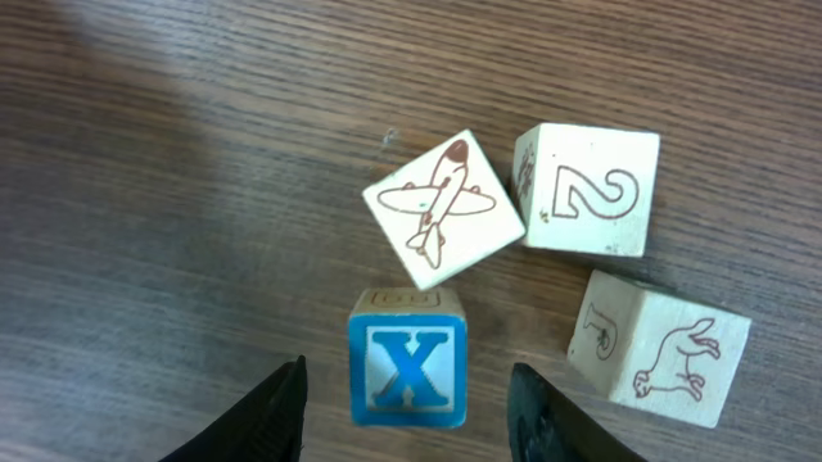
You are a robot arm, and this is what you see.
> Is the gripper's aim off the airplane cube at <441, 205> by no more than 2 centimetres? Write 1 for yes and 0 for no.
0
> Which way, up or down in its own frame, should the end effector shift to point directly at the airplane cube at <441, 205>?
up
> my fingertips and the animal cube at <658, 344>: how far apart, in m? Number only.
0.063
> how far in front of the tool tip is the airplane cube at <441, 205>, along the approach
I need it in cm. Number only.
2.2
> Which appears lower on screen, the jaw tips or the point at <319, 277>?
the jaw tips
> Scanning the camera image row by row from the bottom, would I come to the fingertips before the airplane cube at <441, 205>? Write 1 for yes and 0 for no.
1
